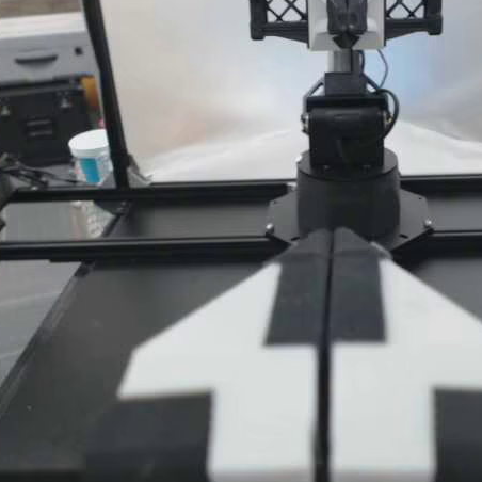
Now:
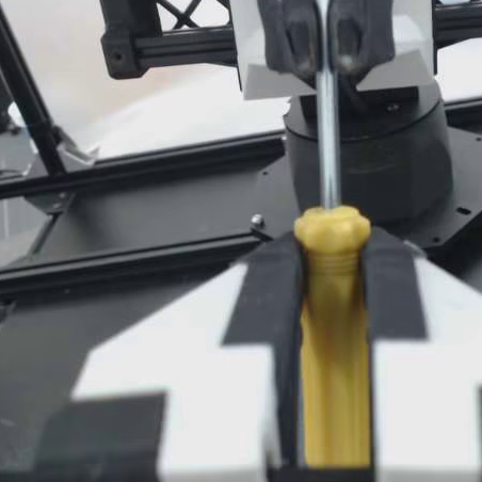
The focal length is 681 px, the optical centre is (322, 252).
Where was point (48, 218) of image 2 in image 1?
[113, 216]
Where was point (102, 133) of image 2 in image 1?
[157, 165]
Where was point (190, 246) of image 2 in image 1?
[221, 239]
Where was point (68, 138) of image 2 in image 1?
[135, 164]
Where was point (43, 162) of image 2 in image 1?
[114, 178]
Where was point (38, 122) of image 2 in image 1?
[119, 149]
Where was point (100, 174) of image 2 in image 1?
[153, 192]
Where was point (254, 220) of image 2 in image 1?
[268, 227]
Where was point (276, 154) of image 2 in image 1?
[281, 193]
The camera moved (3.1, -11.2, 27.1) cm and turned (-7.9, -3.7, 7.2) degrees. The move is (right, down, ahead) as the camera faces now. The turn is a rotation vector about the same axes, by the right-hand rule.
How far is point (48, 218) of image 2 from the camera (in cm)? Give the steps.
In image 1: (113, 216)
Lens distortion: small
With the camera's turn undone = (113, 216) rotated by (7.9, 3.7, -7.2) degrees = (149, 146)
Disparity in x = 149 − 48 = 101 px
Pixels from centre = 149 − 322 = -173 px
Depth = (focal length × move right − pixels from centre × move ahead) / disparity = (681 × 3.1 − (-173) × 27.1) / 101 = (2111.1 − (-4688.3)) / 101 = 6799.4 / 101 = 67.3 cm
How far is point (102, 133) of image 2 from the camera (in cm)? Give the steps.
In image 1: (157, 165)
Lens distortion: small
With the camera's turn undone = (157, 165) rotated by (7.9, 3.7, -7.2) degrees = (184, 89)
Disparity in x = 184 − 102 = 82 px
Pixels from centre = 184 − 322 = -138 px
Depth = (focal length × move right − pixels from centre × move ahead) / disparity = (681 × 3.1 − (-138) × 27.1) / 82 = (2111.1 − (-3739.8)) / 82 = 5850.9 / 82 = 71.4 cm
